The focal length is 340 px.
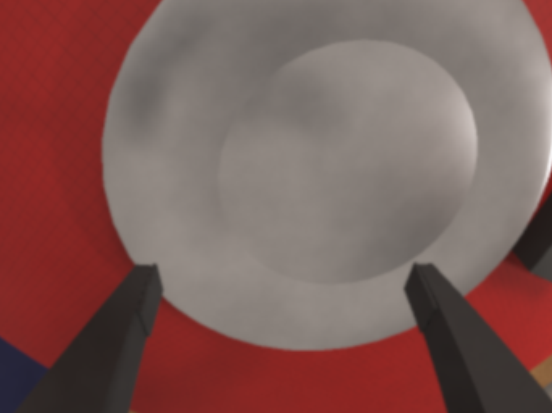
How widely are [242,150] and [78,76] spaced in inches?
3.65

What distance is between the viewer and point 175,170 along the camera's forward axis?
0.161 m

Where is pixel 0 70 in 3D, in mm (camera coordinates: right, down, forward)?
(-148, -71, 130)

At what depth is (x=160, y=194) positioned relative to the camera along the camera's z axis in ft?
0.543

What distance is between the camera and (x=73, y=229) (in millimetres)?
189

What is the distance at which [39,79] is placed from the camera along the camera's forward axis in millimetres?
137

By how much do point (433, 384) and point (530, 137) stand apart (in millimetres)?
330

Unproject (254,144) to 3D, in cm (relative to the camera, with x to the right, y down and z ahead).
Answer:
(-1.1, -3.0, 16.5)

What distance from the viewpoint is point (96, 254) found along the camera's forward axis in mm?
201

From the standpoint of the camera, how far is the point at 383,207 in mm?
193

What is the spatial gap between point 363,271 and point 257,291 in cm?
7.1

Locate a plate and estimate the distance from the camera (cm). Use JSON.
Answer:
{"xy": [328, 129], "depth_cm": 16.4}

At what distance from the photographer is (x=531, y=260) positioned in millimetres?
210

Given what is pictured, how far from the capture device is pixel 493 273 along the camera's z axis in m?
0.249

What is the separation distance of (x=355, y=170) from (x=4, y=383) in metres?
1.587
